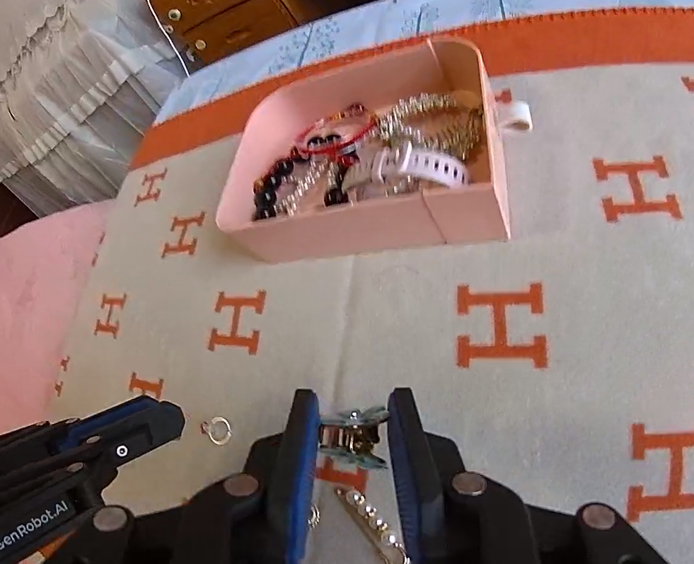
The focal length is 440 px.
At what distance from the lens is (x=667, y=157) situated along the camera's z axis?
194 mm

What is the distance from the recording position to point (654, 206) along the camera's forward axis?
189 mm

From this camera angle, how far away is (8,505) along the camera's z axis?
0.092m

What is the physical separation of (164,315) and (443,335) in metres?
0.228

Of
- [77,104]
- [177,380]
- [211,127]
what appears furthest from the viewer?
[77,104]

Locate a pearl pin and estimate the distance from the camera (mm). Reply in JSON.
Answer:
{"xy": [375, 522], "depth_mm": 190}

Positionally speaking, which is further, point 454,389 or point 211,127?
point 211,127

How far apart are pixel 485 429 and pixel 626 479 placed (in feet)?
0.241

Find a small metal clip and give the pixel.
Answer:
(350, 432)

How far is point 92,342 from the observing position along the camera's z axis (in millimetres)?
373

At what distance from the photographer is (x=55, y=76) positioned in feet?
3.507

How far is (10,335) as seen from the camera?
812mm

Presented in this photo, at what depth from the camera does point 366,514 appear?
193 millimetres

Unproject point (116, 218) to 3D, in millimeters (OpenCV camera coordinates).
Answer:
(-268, -75, 449)

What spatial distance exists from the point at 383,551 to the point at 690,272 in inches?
8.20

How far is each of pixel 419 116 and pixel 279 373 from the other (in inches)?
7.69

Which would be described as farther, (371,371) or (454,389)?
(371,371)

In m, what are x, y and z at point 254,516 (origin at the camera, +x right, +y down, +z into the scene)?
(-0.018, 0.046, 0.074)

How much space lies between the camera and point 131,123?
1.264 m
